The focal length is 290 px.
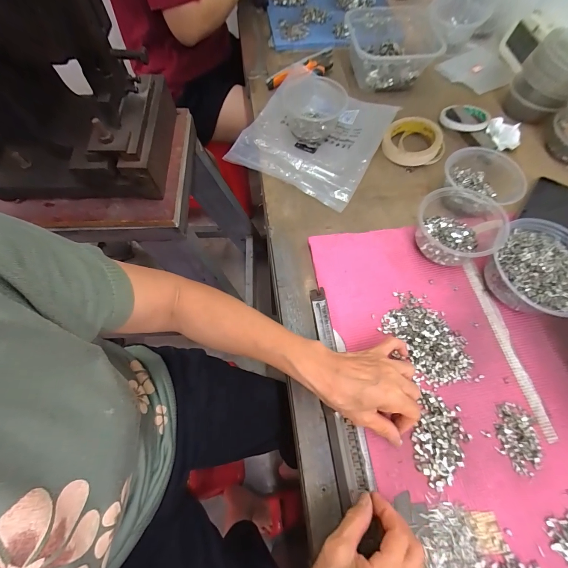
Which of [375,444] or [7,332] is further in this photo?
[375,444]

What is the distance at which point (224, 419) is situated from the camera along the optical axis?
53.8 centimetres

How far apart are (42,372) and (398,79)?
72.6 cm

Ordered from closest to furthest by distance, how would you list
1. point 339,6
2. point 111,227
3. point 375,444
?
point 375,444 < point 111,227 < point 339,6

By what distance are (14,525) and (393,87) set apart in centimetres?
80.0

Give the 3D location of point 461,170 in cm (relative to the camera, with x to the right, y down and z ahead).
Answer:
(29.0, -18.5, 47.6)

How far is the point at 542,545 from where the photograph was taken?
0.30 metres

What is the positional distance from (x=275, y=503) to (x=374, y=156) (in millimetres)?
962

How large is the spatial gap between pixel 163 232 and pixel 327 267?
323mm

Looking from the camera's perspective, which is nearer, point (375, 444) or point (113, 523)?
point (113, 523)

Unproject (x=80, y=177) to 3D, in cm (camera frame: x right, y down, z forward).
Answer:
(-33.3, -17.4, 46.7)

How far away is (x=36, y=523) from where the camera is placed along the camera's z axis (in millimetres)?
192

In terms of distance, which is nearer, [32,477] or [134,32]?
[32,477]

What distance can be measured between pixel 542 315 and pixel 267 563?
2.099 feet

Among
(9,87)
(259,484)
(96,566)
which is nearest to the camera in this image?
(96,566)

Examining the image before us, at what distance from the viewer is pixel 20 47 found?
1.131ft

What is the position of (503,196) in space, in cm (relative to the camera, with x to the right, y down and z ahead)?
(35.6, -14.2, 47.3)

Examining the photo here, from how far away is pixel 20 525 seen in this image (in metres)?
0.19

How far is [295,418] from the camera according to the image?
0.35 meters

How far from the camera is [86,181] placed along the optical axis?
0.47m

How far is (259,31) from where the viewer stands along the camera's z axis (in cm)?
66.9

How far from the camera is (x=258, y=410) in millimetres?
559

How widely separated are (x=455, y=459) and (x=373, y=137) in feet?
1.65
